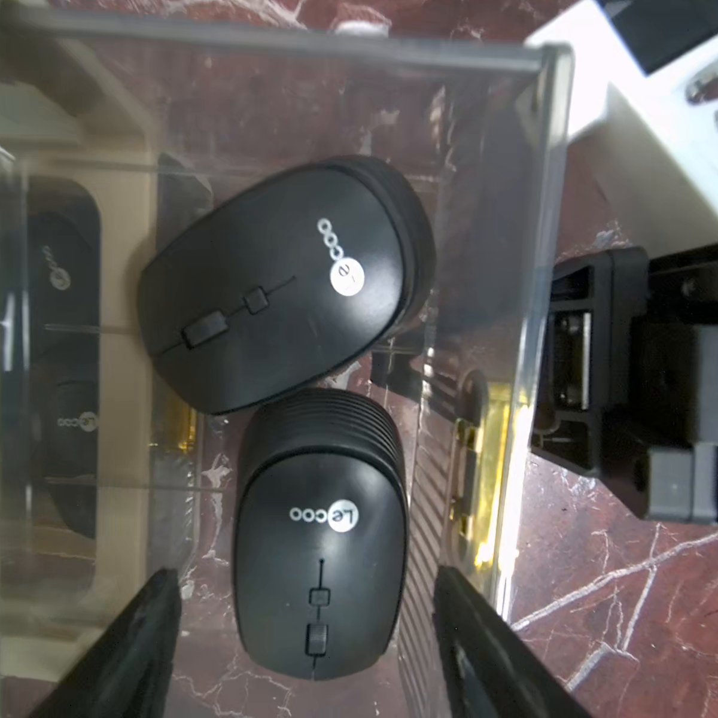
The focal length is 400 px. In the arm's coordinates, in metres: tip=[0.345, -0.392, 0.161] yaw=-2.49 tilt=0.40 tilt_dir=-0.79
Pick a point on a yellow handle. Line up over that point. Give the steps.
Yellow handle: pixel (484, 473)
Going straight down, the gripper lands at: (310, 528)
Offset right in the image ~ 0.047 m
Offset up in the image ~ 0.021 m
Image right, in the arm's axes = (cos(yaw), sin(yaw)) = (cos(-2.49), sin(-2.49)) = (-0.795, -0.606)
Image up, in the arm's axes = (-sin(yaw), cos(yaw)) = (0.606, -0.795)
Move = offset right * image right + offset up * image up = 0.047 * (-0.795, -0.606) + 0.021 * (0.606, -0.795) = (-0.025, -0.045) m
Target = tip + move = (0.345, -0.392) + (-0.025, -0.045) = (0.320, -0.437) m
Distance to move = sqrt((-0.025)**2 + (-0.045)**2) = 0.051 m
Lined up already (within 0.02 m)? 0.051 >= 0.02, so no
